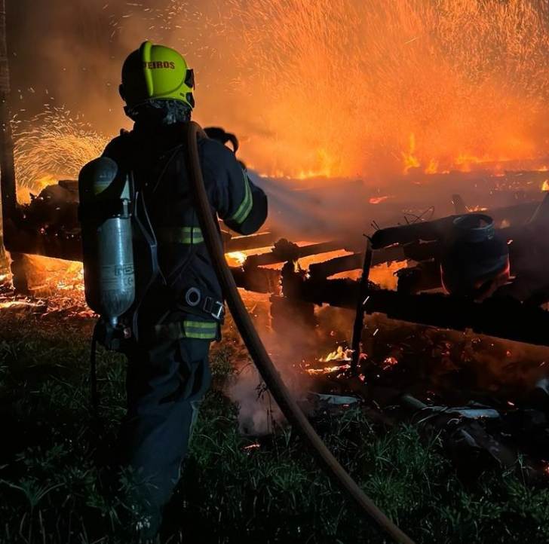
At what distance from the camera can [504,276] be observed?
5289 millimetres

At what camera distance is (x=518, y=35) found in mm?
16875

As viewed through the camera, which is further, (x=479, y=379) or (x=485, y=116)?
(x=485, y=116)

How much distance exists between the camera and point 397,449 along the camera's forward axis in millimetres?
3740

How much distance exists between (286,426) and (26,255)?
7.69 m

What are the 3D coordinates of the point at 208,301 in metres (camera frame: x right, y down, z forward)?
(-0.37, 0.16, 3.14)

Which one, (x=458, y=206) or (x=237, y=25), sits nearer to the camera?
(x=458, y=206)

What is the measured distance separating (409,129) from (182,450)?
1507cm

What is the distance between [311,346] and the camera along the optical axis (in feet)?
22.5

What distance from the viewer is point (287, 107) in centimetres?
1588

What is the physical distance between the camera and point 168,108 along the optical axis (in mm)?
3273

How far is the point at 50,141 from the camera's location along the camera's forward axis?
1534 cm

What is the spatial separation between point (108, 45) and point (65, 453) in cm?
1435

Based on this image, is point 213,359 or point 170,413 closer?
point 170,413

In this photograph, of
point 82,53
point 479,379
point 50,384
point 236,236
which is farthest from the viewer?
point 82,53

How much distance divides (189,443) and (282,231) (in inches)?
226

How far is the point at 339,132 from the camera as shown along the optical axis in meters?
16.3

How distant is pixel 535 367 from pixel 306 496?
11.4ft

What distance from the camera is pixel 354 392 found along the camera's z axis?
5266mm

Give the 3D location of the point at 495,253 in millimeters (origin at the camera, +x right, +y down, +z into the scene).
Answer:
(2042, -170, 5184)

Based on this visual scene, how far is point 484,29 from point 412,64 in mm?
2479

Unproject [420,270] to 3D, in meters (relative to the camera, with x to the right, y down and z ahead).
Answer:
(1.55, -0.01, 5.97)

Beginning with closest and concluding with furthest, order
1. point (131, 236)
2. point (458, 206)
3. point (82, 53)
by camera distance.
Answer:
point (131, 236)
point (458, 206)
point (82, 53)
